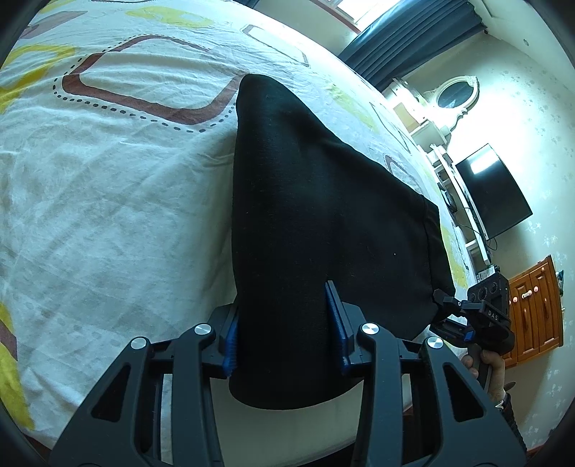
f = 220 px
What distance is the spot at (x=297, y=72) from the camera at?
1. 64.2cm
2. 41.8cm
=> 2
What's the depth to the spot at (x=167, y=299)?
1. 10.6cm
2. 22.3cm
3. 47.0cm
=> 1
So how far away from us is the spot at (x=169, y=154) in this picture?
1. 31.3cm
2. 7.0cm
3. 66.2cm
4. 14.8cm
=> 4
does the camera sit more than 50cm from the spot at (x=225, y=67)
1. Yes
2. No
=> 2
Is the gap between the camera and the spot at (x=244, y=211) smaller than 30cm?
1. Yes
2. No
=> 1
